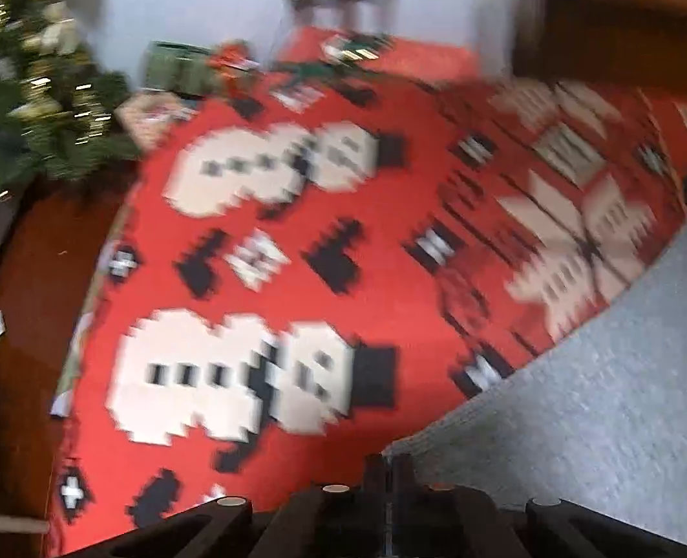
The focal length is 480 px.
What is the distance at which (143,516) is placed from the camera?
18.5cm

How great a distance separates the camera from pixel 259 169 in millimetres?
274

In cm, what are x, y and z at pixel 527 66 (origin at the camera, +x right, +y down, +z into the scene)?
(22.8, -28.6, 55.1)

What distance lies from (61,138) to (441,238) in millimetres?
1070

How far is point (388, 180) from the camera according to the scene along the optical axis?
0.250 meters

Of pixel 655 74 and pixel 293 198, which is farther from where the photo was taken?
pixel 655 74

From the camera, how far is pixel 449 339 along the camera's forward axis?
0.198m

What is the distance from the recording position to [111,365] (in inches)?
9.02

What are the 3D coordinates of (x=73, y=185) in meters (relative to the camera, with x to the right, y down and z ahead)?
(-0.758, -0.287, 1.182)

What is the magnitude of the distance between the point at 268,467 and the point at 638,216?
0.215m

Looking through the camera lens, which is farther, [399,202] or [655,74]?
[655,74]

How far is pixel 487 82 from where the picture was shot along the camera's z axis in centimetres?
27.9

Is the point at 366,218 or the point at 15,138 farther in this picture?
the point at 15,138

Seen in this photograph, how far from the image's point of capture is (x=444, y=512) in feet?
0.302

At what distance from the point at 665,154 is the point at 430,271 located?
0.536 feet

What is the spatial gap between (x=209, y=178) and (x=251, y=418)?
0.153m

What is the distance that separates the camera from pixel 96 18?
36.81 inches
